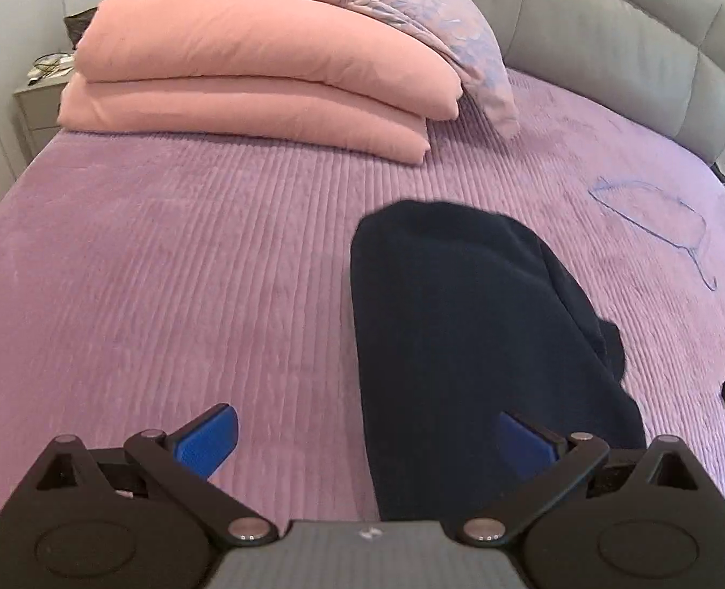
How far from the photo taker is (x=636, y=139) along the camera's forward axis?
851 mm

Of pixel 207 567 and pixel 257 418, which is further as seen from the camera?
pixel 257 418

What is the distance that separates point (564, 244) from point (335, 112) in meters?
0.36

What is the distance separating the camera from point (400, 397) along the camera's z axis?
0.28 meters

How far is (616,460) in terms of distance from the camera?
0.08m

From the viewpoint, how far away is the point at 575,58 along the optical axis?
0.84 metres

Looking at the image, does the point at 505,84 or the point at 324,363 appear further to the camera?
the point at 505,84

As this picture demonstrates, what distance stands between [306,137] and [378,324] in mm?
324

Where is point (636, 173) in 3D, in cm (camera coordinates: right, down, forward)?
(60.9, -28.0, 71.6)

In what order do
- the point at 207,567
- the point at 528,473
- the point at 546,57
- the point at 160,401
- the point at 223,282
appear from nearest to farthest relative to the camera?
1. the point at 207,567
2. the point at 528,473
3. the point at 160,401
4. the point at 223,282
5. the point at 546,57

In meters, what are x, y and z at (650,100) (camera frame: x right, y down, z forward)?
(0.875, -0.610, 0.887)

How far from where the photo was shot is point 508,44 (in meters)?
0.84

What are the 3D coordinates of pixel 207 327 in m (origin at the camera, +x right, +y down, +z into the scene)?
(-0.138, 0.028, 0.337)

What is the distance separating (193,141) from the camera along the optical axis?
511 millimetres

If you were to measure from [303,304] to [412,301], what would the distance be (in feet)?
0.35

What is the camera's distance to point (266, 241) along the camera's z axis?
410mm

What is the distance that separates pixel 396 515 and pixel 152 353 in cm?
23.9

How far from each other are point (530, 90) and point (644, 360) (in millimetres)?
735

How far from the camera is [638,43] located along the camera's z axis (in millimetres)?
770

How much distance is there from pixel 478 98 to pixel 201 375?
20.88 inches

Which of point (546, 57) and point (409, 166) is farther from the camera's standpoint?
point (546, 57)

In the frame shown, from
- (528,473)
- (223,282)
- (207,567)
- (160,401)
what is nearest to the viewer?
(207,567)

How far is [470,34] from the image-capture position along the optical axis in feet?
1.73
